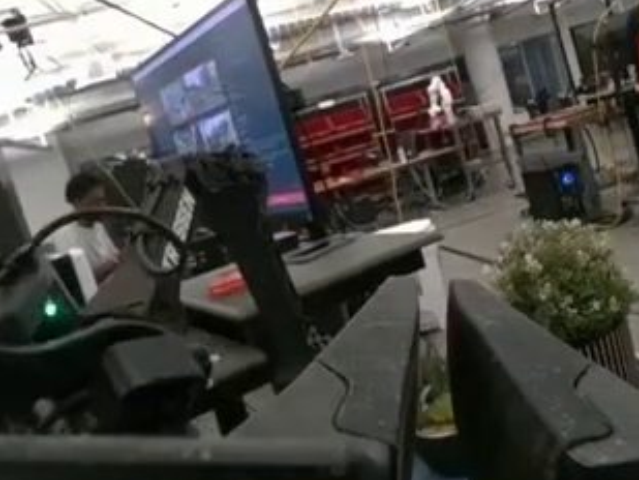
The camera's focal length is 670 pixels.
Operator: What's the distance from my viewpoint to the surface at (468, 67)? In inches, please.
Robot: The surface at (468, 67) is at a depth of 212.7in.
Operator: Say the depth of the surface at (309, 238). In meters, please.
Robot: The surface at (309, 238) appears at a camera distance of 1.739m.
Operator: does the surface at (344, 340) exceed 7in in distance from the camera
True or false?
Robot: False
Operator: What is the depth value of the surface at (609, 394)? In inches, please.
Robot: The depth of the surface at (609, 394) is 2.6in.
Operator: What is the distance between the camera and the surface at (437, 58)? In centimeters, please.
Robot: From the viewpoint of this photo, the surface at (437, 58) is 538.4cm away.
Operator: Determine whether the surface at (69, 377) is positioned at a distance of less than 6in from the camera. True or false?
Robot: False
